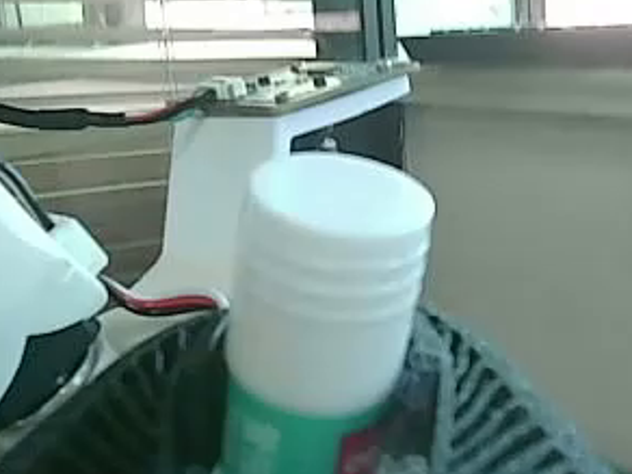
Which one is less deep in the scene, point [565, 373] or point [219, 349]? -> point [219, 349]
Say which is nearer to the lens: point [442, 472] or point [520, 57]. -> point [442, 472]
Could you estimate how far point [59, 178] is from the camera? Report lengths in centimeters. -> 69.6
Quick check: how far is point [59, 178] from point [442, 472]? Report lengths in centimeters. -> 63.2
